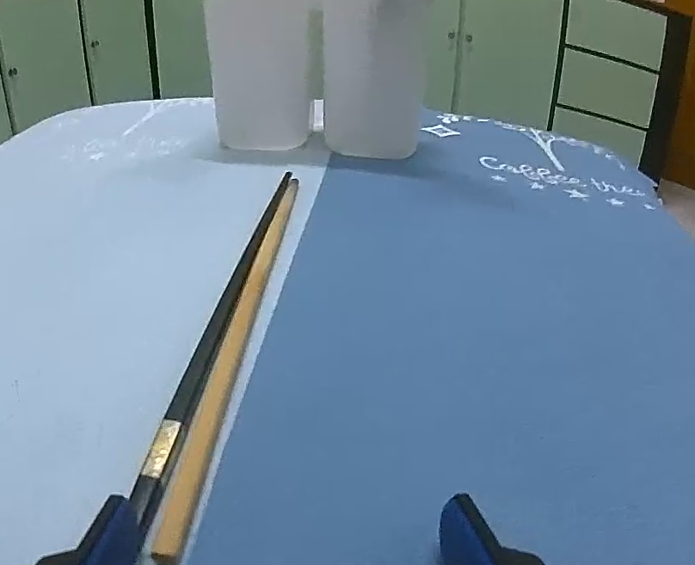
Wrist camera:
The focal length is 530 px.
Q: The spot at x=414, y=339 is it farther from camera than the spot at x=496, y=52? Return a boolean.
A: false
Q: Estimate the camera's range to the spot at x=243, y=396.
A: Looks like 15.7 cm.
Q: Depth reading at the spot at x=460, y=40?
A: Maybe 176.1 cm.
